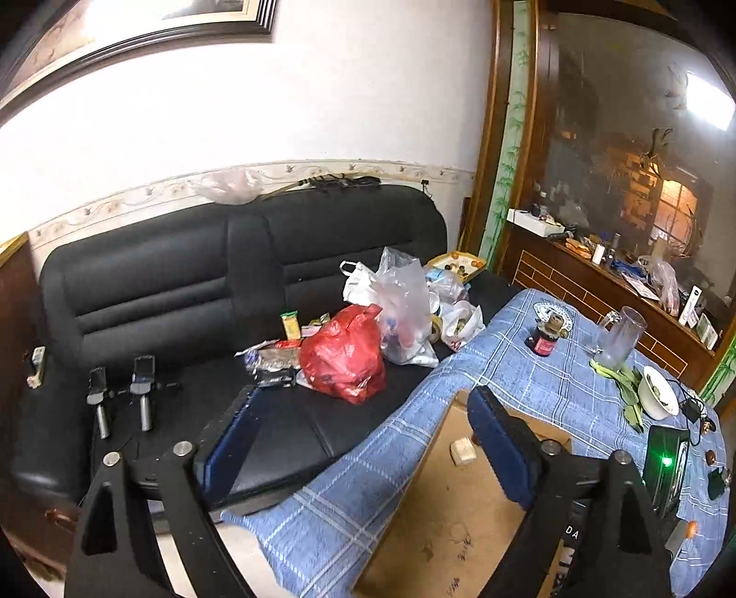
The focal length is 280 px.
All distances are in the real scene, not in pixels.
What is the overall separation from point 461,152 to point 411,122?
0.431 meters

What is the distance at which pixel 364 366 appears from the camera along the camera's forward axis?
745 millimetres

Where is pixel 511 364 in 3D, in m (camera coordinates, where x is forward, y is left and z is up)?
(0.478, -0.272, -0.103)

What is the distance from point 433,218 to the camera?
4.313ft

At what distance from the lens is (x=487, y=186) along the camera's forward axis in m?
1.341

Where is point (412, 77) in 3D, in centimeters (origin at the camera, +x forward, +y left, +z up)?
(107.6, -23.3, 119.7)

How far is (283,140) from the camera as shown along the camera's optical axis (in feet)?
3.192

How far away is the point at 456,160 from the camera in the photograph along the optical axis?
1486mm

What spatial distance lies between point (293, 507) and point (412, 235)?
47.07 inches

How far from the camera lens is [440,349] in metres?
0.978

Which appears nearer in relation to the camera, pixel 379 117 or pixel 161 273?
pixel 161 273

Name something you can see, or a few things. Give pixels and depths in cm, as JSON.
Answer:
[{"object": "black sofa", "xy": [184, 295], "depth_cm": 79.1}]

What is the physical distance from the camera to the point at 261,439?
647mm

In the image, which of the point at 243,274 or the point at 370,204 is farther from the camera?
the point at 370,204

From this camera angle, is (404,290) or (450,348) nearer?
(404,290)

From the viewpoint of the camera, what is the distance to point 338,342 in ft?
2.357

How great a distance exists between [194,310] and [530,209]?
1.534 metres

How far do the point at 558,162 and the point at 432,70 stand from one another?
0.827 meters
